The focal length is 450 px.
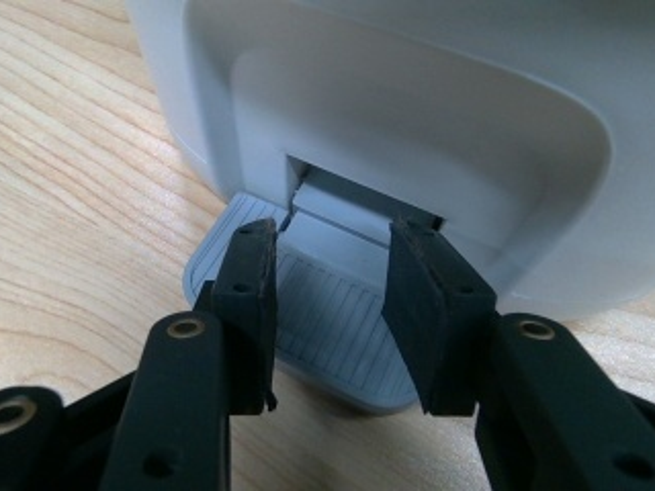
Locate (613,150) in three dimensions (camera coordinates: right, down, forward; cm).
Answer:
(3.9, -1.3, 6.3)

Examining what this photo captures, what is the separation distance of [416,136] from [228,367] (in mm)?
51

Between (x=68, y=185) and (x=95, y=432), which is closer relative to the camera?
(x=95, y=432)

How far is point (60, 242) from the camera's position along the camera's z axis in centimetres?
12.7

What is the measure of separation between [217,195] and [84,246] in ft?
0.139

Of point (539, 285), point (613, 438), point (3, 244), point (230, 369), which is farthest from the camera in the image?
point (3, 244)

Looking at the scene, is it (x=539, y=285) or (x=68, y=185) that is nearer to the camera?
(x=539, y=285)

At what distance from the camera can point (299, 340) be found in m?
0.111

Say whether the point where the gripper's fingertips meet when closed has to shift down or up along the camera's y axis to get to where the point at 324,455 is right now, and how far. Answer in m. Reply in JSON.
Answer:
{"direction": "down", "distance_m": 0.043}

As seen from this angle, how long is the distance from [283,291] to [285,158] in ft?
0.113

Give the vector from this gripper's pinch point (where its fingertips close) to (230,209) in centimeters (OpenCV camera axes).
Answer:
(-2.9, -1.7, 1.5)

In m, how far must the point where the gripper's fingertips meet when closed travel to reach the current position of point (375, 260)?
0.011

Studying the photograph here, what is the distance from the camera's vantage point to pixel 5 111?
15.2cm

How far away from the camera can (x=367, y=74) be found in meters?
0.072

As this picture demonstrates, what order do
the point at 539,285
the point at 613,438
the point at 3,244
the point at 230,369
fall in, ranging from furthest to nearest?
the point at 3,244 > the point at 539,285 > the point at 230,369 > the point at 613,438

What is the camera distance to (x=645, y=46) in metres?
0.051

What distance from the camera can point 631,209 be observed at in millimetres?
73

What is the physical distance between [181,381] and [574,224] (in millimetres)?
68

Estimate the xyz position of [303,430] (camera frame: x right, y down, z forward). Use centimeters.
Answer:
(-0.6, 4.5, 10.7)

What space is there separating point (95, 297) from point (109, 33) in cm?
12.2

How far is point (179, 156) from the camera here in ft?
0.483

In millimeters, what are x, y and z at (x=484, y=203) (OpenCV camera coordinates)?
(31, -8, 91)

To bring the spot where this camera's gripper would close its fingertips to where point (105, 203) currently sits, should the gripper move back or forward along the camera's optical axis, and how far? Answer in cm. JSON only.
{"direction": "forward", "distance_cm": 2.3}

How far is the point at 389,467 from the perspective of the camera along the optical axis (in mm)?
104

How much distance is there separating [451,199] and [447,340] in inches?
1.34

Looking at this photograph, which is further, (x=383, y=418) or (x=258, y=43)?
(x=383, y=418)

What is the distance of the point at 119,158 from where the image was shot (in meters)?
0.145
